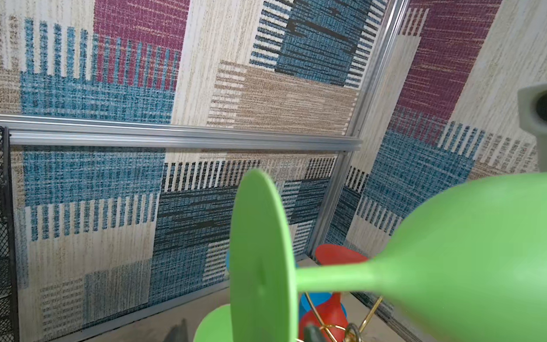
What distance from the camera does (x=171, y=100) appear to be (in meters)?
0.494

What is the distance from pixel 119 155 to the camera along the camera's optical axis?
47.5 cm

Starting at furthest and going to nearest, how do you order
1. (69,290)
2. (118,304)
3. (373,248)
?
(373,248), (118,304), (69,290)

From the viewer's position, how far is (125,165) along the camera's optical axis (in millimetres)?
489

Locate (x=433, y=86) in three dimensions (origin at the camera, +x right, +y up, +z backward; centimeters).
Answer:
(37.8, 18.8, -74.9)

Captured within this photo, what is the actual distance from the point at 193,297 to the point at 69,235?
31.8 cm

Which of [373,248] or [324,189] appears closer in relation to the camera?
[373,248]

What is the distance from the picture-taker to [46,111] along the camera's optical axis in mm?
381

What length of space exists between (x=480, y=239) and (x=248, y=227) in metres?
0.078

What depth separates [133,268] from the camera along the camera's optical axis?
1.902ft

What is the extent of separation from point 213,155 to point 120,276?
0.298 meters

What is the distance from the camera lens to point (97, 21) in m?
0.377

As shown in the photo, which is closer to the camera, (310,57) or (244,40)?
(244,40)

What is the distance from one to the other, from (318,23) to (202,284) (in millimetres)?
636

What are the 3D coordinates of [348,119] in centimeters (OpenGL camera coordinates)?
(21.0, 13.8, -87.4)

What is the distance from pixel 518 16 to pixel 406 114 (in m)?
0.261

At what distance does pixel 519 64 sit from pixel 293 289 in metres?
0.770

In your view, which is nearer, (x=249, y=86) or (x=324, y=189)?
(x=249, y=86)

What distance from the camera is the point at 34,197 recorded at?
414 millimetres

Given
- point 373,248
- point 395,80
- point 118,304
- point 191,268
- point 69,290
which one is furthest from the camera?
point 373,248

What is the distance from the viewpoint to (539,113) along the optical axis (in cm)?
21.1

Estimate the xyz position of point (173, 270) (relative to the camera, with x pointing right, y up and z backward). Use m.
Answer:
(-0.234, -0.215, -0.654)

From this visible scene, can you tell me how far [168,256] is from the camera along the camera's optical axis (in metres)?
0.630
